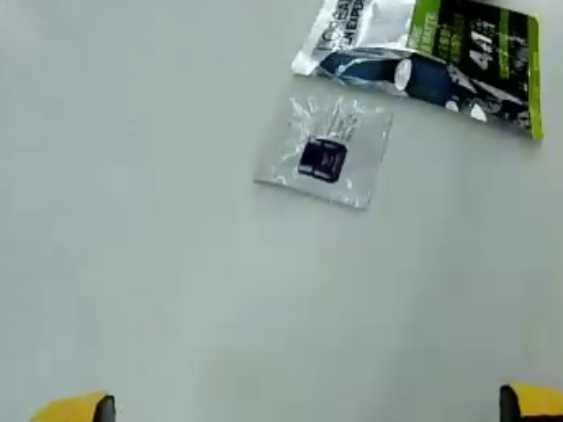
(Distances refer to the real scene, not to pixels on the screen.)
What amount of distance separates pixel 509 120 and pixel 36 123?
1.170 ft

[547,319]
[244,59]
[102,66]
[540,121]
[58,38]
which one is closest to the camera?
[547,319]

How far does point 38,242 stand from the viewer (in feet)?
0.661

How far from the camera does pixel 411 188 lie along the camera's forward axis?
0.554ft

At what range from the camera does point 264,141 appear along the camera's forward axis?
191 millimetres

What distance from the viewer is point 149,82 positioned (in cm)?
22.5

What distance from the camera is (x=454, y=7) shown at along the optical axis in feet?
0.638

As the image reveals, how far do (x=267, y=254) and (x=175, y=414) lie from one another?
0.324 ft

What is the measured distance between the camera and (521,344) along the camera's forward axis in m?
0.134

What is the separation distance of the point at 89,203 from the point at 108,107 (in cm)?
7.5

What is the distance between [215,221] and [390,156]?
0.099 meters

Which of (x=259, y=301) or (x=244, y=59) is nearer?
(x=259, y=301)

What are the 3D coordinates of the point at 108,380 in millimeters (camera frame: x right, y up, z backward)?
(-101, -94, -164)

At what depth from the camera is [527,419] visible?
0.200ft

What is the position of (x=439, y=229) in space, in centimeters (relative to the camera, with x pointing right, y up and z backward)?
(7.8, -0.8, -16.0)

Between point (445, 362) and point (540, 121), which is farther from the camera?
point (540, 121)

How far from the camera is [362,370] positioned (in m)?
0.146

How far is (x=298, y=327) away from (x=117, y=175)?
145 millimetres

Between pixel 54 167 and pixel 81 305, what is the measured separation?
10.9 cm

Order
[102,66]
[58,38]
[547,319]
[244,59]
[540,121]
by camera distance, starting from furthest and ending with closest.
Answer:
1. [58,38]
2. [102,66]
3. [244,59]
4. [540,121]
5. [547,319]

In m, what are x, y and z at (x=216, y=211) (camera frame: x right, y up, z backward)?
(-0.034, 0.000, -0.183)

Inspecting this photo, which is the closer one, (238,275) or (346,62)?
(238,275)

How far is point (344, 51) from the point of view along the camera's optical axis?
20.2 centimetres
